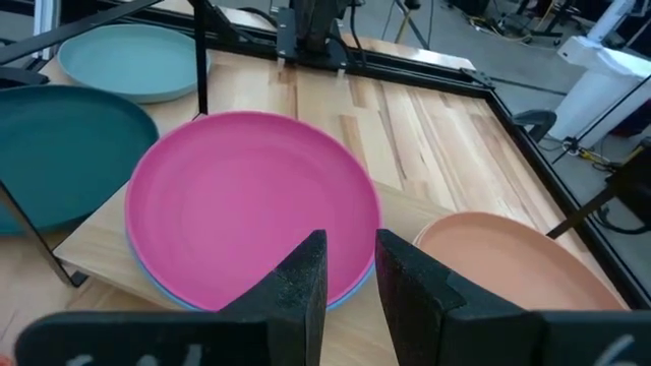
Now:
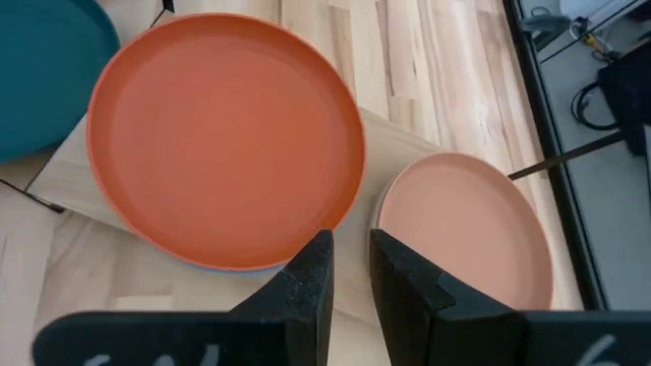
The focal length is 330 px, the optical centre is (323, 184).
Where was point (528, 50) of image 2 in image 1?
[525, 139]
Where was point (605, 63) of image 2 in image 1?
[609, 173]
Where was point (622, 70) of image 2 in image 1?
[628, 175]
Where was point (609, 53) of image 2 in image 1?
[609, 164]
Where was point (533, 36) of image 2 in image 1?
[527, 129]
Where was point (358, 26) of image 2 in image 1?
[365, 128]
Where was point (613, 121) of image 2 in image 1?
[641, 224]
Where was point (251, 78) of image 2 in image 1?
[272, 153]
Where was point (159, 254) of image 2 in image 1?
hidden
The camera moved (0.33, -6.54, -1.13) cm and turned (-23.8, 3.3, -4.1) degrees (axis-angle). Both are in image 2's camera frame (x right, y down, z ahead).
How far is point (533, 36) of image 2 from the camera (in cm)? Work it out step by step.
Same point in image 1: (527, 129)
Lens distortion: small
Corrected for the turn = (527, 129) rotated by (23.8, -3.3, 4.1) degrees = (541, -9)
Parallax in y = -9 − 36 = -45 px
Pixels from centre = -9 − 184 = -193 px
Depth = (focal length × move down − pixels from centre × move ahead) ÷ parallax = (330 × (-6.54) − (-193) × (-1.13)) ÷ (-45) = (-2158.2 − 218.09) ÷ (-45) = -2376.29 ÷ (-45) = 52.8 cm
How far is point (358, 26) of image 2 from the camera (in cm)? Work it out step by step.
Same point in image 1: (365, 128)
Lens distortion: small
Corrected for the turn = (365, 128) rotated by (23.8, -3.3, 4.1) degrees = (361, -29)
Parallax in y = -29 − 26 = -55 px
Pixels from centre = -29 − 184 = -213 px
Depth = (focal length × move down − pixels from centre × move ahead) ÷ parallax = (330 × (-6.54) − (-213) × (-1.13)) ÷ (-55) = (-2158.2 − 240.69) ÷ (-55) = -2398.89 ÷ (-55) = 43.6 cm
